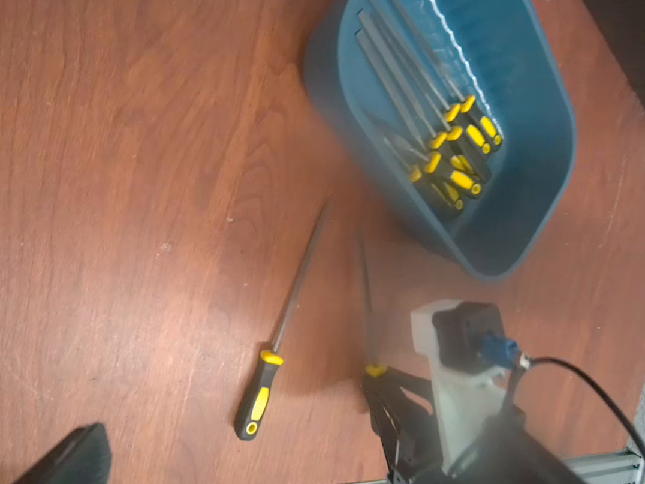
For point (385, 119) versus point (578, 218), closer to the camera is point (385, 119).
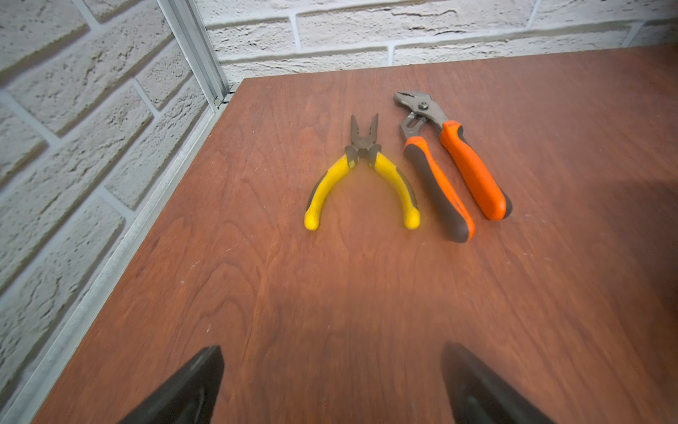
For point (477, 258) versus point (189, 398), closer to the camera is point (189, 398).
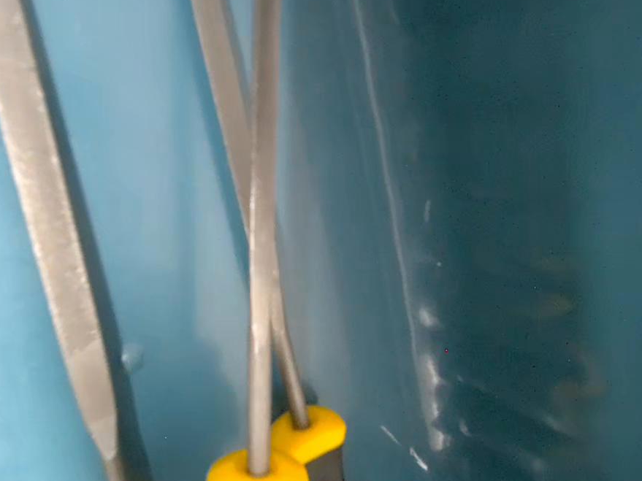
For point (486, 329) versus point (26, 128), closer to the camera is point (26, 128).
